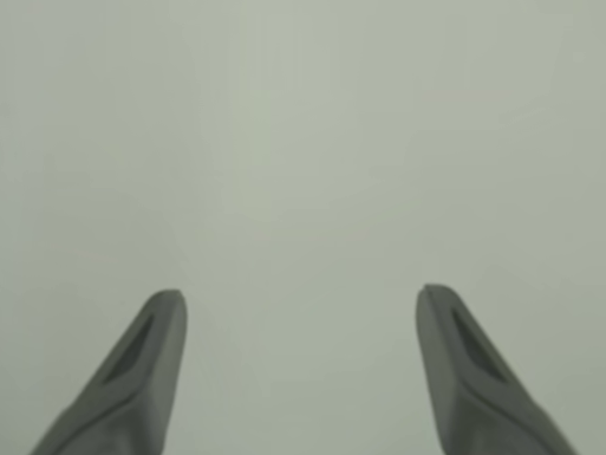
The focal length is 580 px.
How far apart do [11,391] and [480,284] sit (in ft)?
1.441

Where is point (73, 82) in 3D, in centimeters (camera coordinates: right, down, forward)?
(-16.1, -10.2, 41.2)

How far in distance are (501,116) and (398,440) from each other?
214 mm

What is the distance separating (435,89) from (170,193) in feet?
0.614

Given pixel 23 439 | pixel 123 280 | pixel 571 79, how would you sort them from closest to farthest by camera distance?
pixel 571 79 → pixel 123 280 → pixel 23 439

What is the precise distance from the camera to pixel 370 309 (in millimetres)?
368

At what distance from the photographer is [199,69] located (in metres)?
0.373

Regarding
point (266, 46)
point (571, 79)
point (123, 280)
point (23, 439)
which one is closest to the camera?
point (571, 79)

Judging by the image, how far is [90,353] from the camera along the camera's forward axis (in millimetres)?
474

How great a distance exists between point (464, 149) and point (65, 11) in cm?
28.0

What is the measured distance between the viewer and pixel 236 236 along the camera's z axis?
393 mm

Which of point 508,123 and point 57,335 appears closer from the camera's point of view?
point 508,123

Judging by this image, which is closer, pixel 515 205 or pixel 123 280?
pixel 515 205

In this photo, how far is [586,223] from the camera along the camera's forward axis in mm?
309

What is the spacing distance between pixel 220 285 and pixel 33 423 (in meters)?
0.272

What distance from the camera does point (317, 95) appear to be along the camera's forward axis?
349mm

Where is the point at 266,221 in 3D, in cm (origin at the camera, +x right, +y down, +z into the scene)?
(-2.4, -0.4, 38.2)

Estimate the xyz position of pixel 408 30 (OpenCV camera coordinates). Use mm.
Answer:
(55, -103, 321)

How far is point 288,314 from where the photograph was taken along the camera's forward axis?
392 mm

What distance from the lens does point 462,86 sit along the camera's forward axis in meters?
0.318

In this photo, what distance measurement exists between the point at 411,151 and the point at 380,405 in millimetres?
167

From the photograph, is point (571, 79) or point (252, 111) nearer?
point (571, 79)

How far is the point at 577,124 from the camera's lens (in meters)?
0.301
